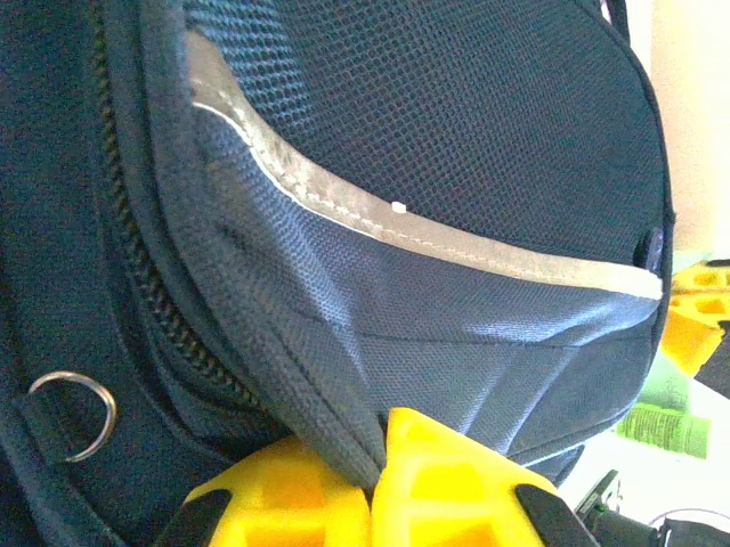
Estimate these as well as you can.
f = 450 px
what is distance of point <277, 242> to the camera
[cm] 7.3 cm.
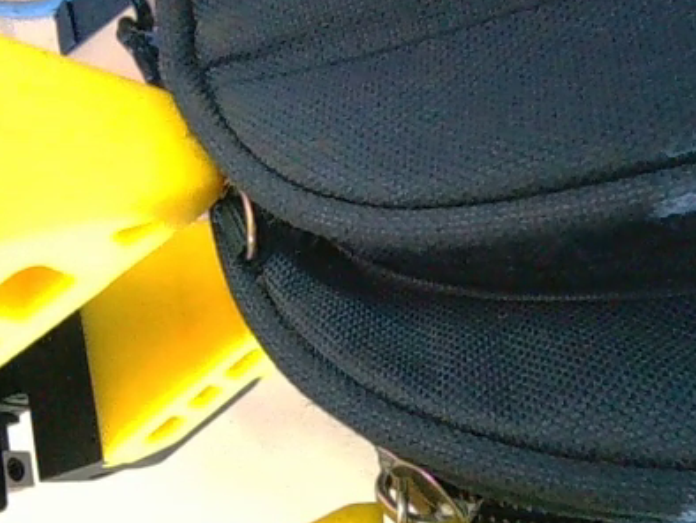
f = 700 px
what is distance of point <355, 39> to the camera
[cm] 8.5 cm.
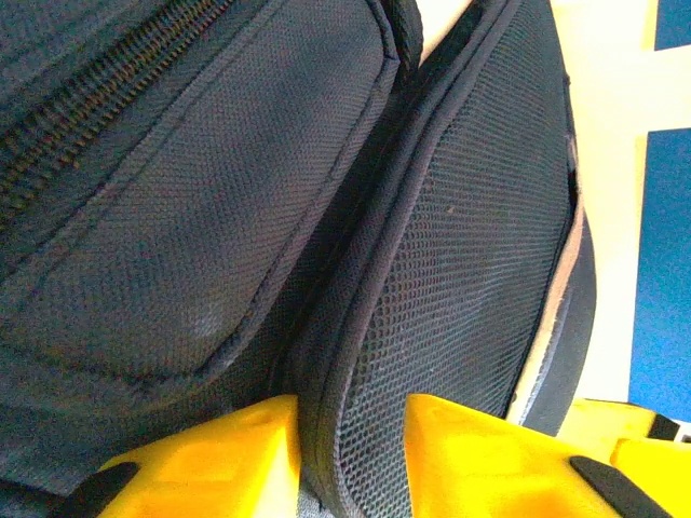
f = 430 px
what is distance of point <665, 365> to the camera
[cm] 61.2 cm.
